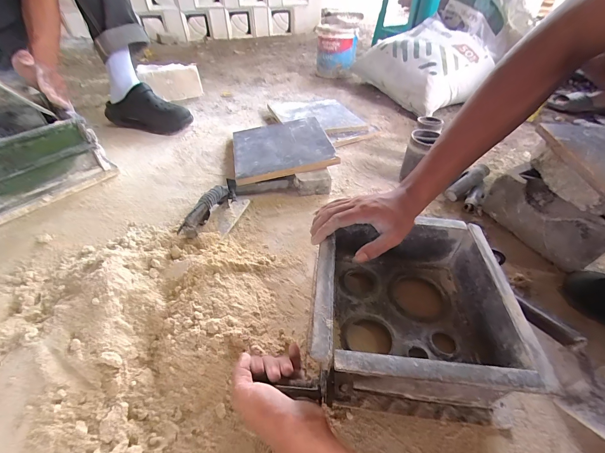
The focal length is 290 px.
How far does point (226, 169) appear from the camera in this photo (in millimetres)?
711

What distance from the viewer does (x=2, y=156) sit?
50.3cm

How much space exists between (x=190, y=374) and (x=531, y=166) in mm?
677

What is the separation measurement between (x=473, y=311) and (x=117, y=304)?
1.555ft

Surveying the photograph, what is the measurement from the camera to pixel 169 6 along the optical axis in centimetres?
153.1

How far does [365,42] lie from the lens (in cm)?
199.2

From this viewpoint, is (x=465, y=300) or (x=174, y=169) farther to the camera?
(x=174, y=169)

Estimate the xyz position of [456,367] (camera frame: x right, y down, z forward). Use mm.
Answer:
(151, 139, 287)

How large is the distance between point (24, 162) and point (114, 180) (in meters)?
0.141

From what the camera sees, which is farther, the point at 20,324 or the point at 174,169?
the point at 174,169

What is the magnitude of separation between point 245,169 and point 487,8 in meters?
1.038

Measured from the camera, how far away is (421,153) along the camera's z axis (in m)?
0.619

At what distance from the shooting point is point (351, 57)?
4.007 ft

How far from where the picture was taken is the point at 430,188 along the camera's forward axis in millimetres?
403

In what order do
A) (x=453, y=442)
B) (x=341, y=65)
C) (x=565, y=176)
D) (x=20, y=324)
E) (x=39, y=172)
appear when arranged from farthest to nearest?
(x=341, y=65) → (x=39, y=172) → (x=565, y=176) → (x=20, y=324) → (x=453, y=442)

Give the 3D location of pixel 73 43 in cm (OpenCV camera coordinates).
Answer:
(-122.0, -97.6, 155.7)

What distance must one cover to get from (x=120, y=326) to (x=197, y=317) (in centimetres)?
9.2

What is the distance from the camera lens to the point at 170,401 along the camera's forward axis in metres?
0.336

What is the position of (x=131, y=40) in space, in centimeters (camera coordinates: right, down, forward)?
(-41.9, -45.5, 71.5)

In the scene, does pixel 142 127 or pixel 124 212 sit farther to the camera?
pixel 142 127

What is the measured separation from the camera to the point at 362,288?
1.519 feet

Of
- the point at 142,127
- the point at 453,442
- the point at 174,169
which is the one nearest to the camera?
the point at 453,442

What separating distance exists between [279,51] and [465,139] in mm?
1516
